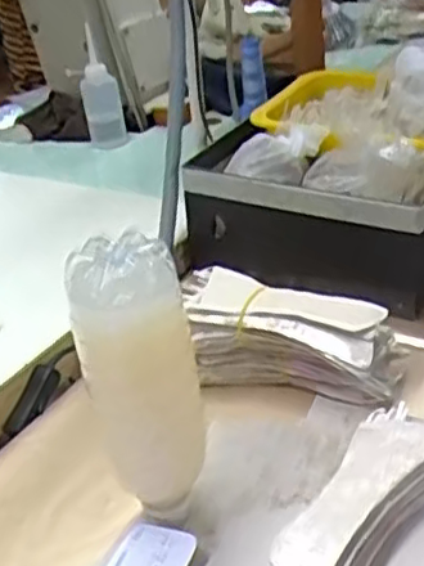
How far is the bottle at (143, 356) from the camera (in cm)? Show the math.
Edges: (104, 235), (171, 519)
Actual size ≈ 17.8 cm
Size in pixels = √((171 - 104)² + (519 - 235)²) = 292 px
Focal length ≈ 790 px
Distance from the camera = focal length × actual size / size in pixels = 790 × 17.8 / 292 = 48.2 cm
